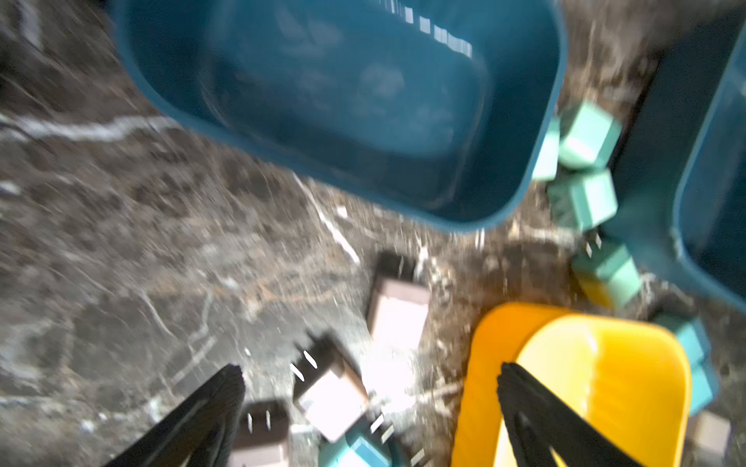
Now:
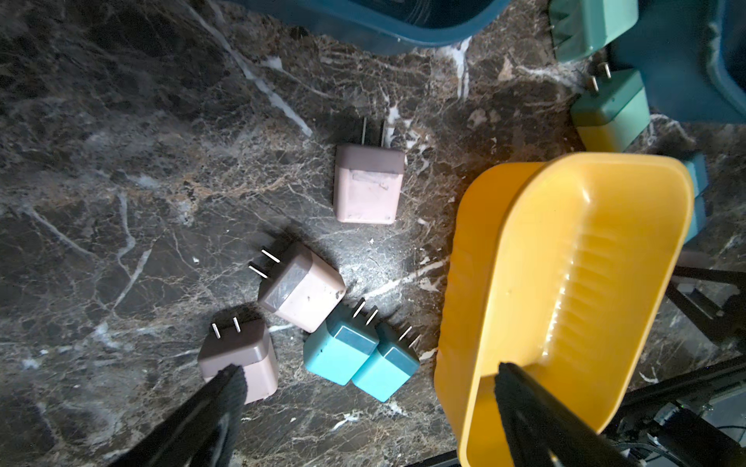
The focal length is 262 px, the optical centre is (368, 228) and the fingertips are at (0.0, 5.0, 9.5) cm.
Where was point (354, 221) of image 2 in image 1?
[383, 338]
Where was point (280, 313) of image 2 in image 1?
[309, 416]
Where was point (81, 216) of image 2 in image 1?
[176, 303]
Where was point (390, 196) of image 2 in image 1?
[416, 322]
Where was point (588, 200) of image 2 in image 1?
[594, 350]
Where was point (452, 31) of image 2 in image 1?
[474, 226]
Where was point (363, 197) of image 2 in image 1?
[394, 319]
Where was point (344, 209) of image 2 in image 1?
[377, 327]
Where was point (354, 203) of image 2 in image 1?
[385, 324]
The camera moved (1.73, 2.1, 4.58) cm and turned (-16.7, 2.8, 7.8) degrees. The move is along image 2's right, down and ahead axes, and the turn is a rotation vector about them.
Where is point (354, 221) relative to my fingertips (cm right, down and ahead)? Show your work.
Same point in image 1: (383, 338)
Lens distortion: small, but non-square pixels can throw off triangulation
Estimated depth ≈ 16.6 cm
Right of the camera = (x − centre x) × depth / focal length = (354 − 368) × 16.6 / 262 = -0.9 cm
Down from the camera = (y − centre y) × depth / focal length = (221 − 228) × 16.6 / 262 = -0.4 cm
From the fingertips = (right, down, depth) − fingertips = (-0.9, -0.4, 16.6) − (0.0, 5.0, 9.5) = (-0.9, -5.4, 7.1) cm
Between the fingers? no
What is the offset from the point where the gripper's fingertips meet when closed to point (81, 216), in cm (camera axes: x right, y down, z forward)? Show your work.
Same point in image 1: (176, 303)
Lens distortion: small
Without the rotation = (176, 303) rotated by (16.7, -2.8, -7.8) degrees = (173, 252)
Shift in x = 173 − 81 = 92 px
Pixels from centre = 173 − 368 = -195 px
Depth = (focal length × move right − pixels from centre × move ahead) / shift = (262 × 1.73 − (-195) × 4.58) / 92 = (453.26 − (-893.1)) / 92 = 1346.36 / 92 = 14.6 cm
Right of the camera = (x − centre x) × depth / focal length = (81 − 368) × 14.6 / 262 = -16.0 cm
Down from the camera = (y − centre y) × depth / focal length = (216 − 228) × 14.6 / 262 = -0.7 cm
From the fingertips = (right, down, depth) − fingertips = (-16.0, -0.7, 14.6) − (0.0, 5.0, 9.5) = (-16.0, -5.7, 5.1) cm
Between the fingers? no
